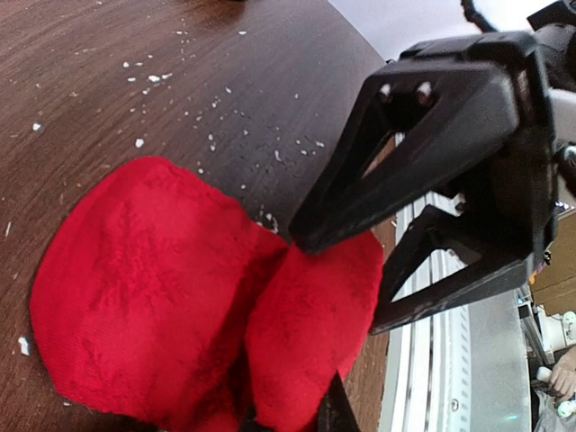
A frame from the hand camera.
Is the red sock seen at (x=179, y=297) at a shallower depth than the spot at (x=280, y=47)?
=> Yes.
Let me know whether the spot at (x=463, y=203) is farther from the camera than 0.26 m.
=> No.
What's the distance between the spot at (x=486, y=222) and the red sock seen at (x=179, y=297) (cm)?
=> Approx. 12.7 cm.
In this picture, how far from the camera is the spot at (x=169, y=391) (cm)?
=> Approx. 7.2 cm.
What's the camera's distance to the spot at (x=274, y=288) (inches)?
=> Approx. 3.6 in.
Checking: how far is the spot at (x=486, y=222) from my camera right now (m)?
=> Approx. 0.118 m.
